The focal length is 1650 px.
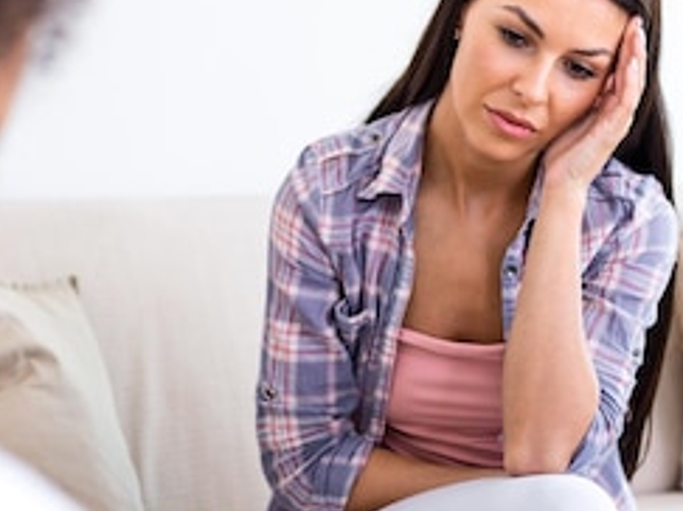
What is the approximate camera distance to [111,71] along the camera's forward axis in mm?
2368

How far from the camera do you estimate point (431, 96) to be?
75.4 inches

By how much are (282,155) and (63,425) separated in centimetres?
97

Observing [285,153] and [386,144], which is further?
[285,153]

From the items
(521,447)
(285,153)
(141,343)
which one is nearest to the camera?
(521,447)

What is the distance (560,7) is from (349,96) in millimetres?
934

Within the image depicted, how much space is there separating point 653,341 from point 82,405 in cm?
71

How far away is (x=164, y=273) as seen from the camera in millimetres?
2099

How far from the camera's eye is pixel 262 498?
6.78ft

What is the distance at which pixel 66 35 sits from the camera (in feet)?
2.21

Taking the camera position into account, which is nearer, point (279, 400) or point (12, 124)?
point (279, 400)

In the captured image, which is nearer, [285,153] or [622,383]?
[622,383]

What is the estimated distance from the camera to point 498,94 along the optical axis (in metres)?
1.76

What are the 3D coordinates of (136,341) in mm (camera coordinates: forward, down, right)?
(2035, 104, -251)

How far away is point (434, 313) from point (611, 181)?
0.26 m

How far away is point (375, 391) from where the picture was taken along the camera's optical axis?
5.84ft

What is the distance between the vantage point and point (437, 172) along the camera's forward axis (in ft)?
6.20

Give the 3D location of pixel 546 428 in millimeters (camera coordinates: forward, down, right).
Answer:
(1668, 173, 206)

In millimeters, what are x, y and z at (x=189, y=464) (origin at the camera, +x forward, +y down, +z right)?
(2016, 253, -183)

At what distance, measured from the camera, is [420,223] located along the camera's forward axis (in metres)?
1.85

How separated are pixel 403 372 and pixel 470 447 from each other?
11 cm

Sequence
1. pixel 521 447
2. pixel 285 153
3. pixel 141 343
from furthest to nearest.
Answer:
pixel 285 153, pixel 141 343, pixel 521 447

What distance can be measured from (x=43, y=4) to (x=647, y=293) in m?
1.32
